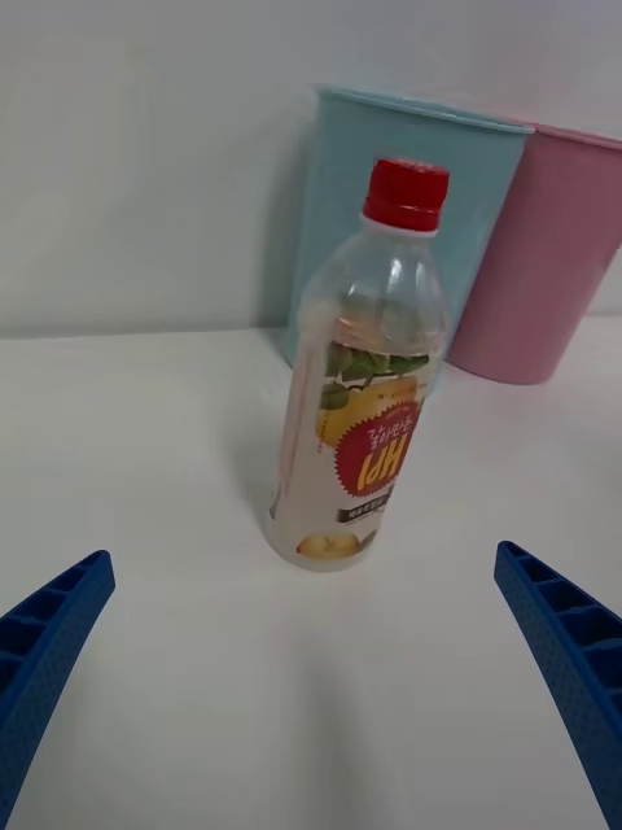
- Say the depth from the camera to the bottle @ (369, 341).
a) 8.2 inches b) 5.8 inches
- a
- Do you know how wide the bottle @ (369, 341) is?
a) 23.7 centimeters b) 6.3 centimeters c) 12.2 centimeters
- b
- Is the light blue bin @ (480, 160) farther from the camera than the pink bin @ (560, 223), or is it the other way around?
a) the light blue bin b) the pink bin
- b
